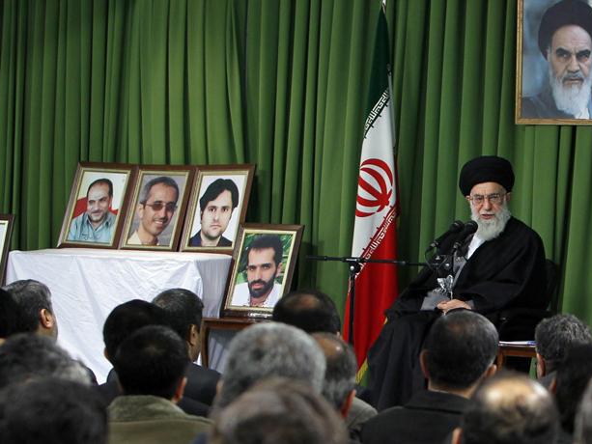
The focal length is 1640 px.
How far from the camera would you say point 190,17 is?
40.7ft

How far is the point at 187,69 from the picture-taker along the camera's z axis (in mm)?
12496

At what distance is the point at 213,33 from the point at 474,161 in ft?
11.3

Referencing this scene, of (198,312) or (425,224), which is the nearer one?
(198,312)

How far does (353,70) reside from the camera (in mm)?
11245

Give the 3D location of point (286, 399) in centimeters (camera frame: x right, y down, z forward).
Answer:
(-1, 22, 205)

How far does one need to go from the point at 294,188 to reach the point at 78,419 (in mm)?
9372

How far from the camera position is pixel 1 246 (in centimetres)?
1228

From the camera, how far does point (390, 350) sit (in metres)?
8.75

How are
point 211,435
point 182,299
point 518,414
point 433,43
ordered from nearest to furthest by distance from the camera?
point 211,435 < point 518,414 < point 182,299 < point 433,43

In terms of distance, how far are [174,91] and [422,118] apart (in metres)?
2.18

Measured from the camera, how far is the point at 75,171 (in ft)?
42.6

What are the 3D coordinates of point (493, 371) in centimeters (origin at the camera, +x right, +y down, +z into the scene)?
(60, 45, 496)

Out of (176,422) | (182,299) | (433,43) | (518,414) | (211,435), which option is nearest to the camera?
(211,435)

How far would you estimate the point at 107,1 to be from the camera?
1314cm

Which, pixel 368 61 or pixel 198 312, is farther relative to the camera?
pixel 368 61

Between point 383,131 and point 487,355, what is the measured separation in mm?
6098

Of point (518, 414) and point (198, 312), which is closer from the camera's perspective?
point (518, 414)

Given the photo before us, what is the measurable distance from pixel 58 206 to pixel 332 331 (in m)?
7.88

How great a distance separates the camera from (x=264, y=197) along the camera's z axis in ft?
39.3

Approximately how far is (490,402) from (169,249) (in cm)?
892

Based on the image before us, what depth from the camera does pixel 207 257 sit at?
10.7 metres

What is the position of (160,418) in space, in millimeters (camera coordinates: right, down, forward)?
(-327, 476, 3967)
